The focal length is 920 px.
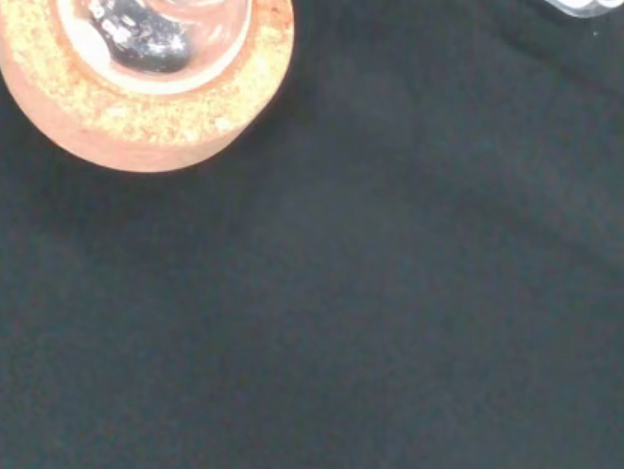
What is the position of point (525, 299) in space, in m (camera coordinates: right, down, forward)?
(0.072, 0.022, 0.308)

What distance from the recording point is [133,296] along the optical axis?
26.4 centimetres

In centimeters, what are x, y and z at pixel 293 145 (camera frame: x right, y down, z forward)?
(-0.6, -2.8, 28.9)

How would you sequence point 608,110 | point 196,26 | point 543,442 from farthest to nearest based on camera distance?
point 608,110, point 543,442, point 196,26

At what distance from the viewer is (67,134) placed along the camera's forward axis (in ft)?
0.828

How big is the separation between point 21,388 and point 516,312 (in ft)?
0.512

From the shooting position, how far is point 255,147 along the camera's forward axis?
28.4cm

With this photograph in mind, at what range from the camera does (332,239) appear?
0.944 feet

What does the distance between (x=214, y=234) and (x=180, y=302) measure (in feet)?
0.075

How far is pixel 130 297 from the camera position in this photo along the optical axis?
263mm

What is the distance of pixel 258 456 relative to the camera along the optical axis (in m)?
0.268

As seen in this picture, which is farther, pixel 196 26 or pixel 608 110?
pixel 608 110

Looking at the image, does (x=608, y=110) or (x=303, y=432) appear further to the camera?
(x=608, y=110)

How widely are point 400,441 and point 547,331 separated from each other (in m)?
0.066

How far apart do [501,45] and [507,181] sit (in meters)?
0.050

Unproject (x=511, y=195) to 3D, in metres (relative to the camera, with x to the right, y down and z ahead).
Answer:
(0.069, -0.013, 0.313)

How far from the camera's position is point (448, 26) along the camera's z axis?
317mm

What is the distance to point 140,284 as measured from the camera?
0.265 m

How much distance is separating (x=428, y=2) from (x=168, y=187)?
11.5 centimetres

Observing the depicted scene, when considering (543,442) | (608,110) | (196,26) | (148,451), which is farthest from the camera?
(608,110)

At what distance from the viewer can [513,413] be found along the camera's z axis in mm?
298

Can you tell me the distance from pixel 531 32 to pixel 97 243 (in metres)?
0.172

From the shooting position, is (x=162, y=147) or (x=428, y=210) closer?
(x=162, y=147)
